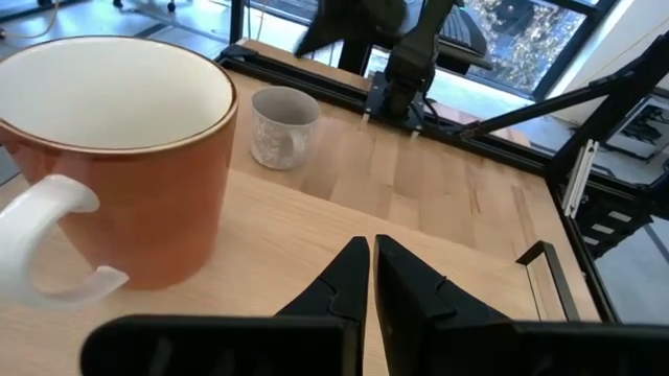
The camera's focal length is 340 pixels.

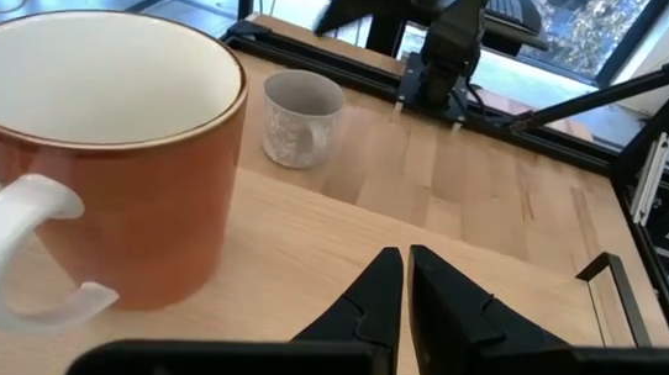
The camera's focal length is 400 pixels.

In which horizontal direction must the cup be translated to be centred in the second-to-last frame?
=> right
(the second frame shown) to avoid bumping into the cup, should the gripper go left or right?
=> right
